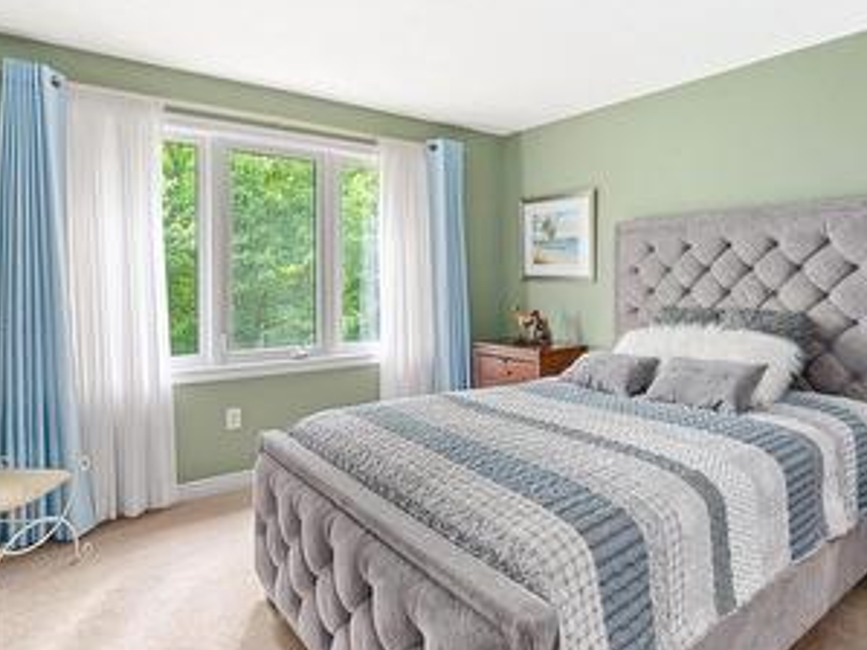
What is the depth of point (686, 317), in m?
3.29
